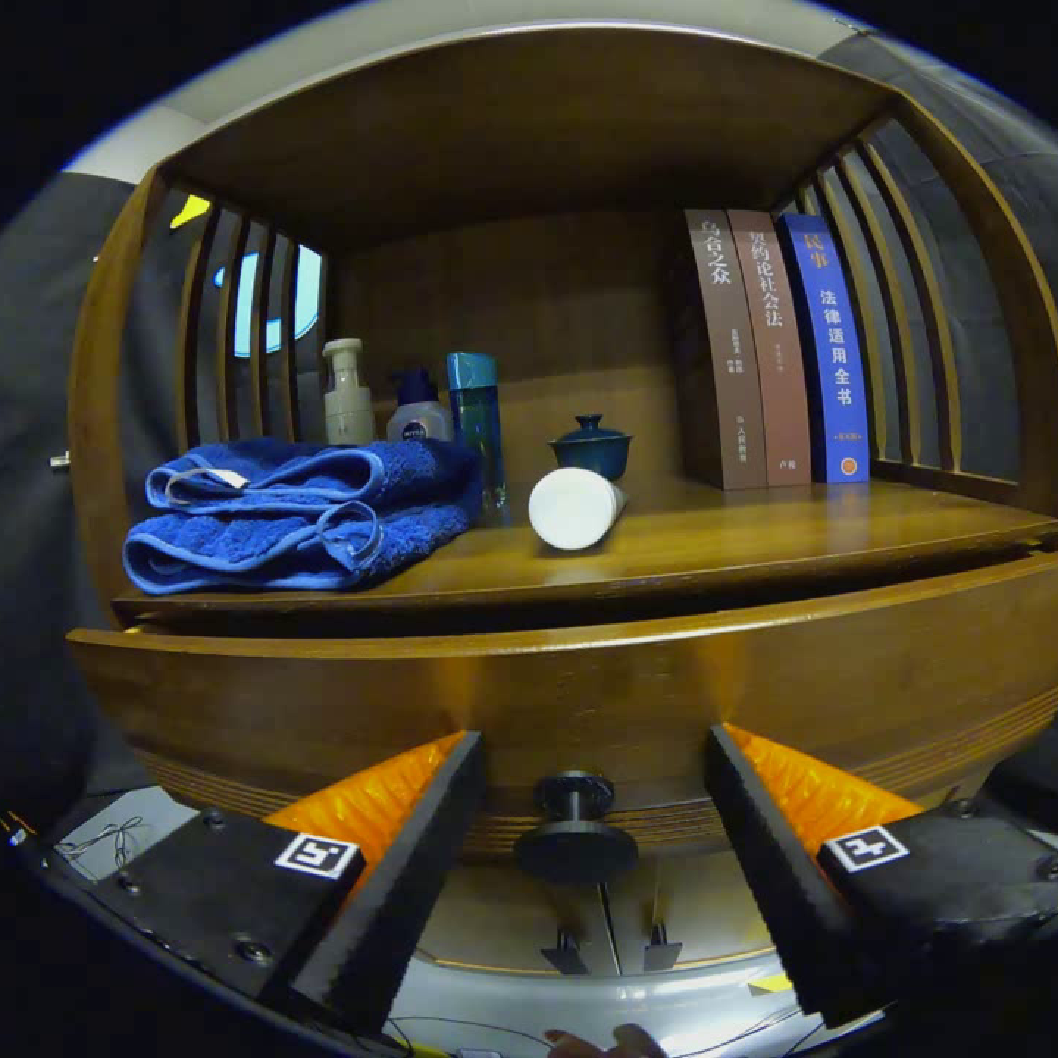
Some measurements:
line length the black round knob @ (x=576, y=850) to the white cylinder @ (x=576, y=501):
149 mm
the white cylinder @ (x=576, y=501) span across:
37 mm
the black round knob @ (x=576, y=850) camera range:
103 mm
